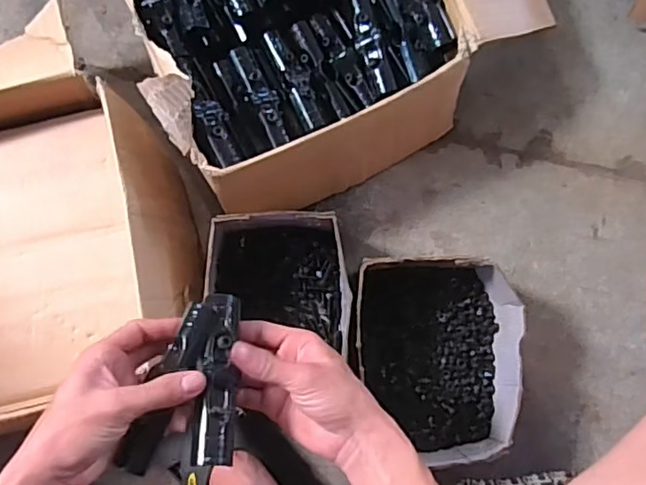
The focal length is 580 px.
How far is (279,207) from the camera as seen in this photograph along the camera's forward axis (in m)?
0.657

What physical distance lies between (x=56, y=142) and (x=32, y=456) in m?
0.368

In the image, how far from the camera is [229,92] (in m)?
0.647

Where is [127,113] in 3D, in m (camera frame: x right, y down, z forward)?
(-0.212, -0.139, 0.625)

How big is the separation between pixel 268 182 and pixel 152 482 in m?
0.357

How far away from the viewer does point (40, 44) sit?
0.639m

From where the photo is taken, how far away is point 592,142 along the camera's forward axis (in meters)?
0.730

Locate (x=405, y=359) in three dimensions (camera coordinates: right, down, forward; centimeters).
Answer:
(9.3, 13.2, 66.2)

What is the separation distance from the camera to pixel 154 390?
1.351ft

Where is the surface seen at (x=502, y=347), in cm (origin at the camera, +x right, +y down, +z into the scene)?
(19.4, 11.3, 63.1)

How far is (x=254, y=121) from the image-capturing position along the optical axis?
63.5cm

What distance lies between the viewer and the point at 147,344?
1.535 feet

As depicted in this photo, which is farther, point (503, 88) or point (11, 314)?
point (503, 88)

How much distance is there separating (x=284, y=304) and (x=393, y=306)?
0.410 ft

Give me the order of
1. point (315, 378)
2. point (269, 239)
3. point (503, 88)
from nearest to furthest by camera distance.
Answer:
point (315, 378) < point (269, 239) < point (503, 88)

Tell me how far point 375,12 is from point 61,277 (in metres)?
0.453

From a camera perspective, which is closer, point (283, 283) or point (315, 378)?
point (315, 378)

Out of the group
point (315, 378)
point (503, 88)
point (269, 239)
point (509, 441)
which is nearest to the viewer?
point (315, 378)

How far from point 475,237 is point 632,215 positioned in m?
0.195

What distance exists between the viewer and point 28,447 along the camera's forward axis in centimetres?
39.3

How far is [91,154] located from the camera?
631 millimetres

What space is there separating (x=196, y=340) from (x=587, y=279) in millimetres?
481

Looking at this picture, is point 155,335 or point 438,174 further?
point 438,174
